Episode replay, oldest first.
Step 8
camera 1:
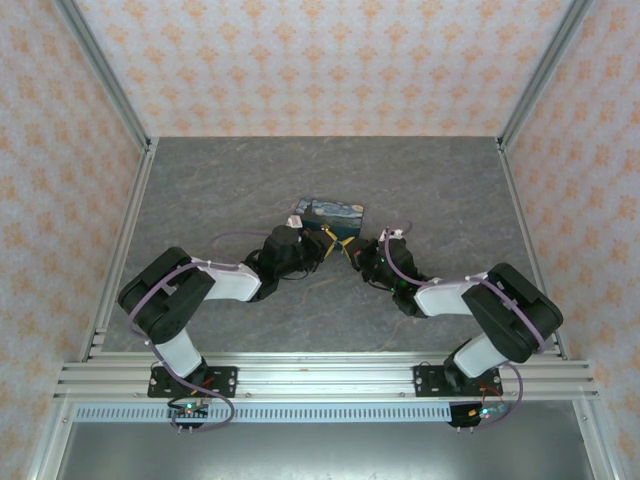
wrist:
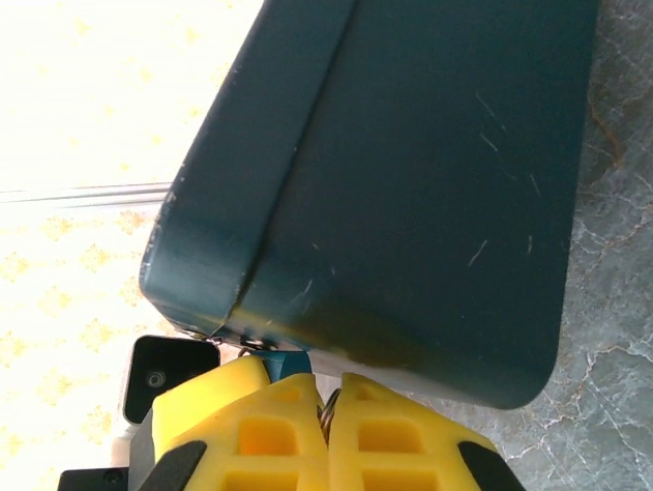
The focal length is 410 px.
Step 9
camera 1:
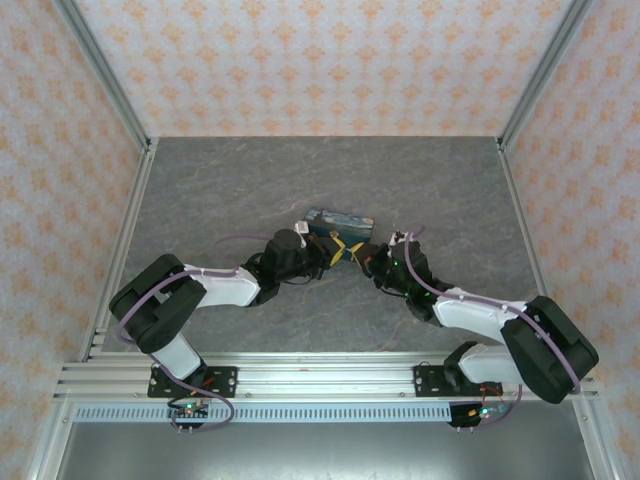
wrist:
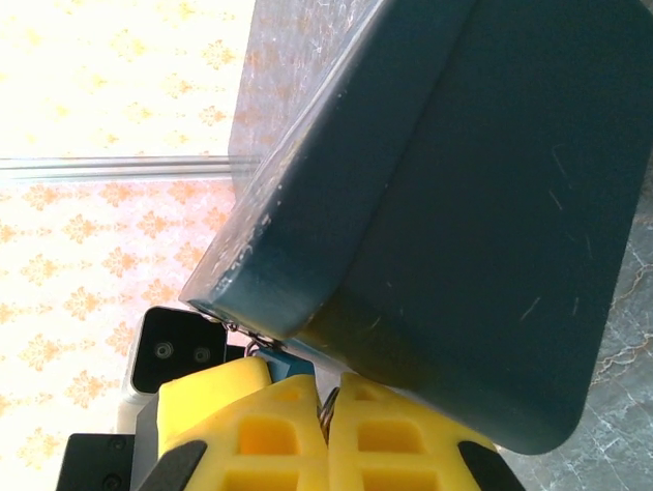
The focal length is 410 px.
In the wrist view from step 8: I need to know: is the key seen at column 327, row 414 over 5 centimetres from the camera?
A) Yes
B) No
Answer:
A
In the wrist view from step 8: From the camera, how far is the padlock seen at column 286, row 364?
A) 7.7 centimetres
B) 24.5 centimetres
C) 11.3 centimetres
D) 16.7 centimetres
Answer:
C
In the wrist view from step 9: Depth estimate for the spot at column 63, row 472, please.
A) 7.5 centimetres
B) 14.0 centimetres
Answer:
B
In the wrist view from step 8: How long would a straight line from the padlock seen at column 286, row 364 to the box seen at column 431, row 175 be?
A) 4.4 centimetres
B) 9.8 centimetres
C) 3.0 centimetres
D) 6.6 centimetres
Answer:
D
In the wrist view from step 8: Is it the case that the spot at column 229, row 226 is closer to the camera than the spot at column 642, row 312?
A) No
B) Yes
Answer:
B
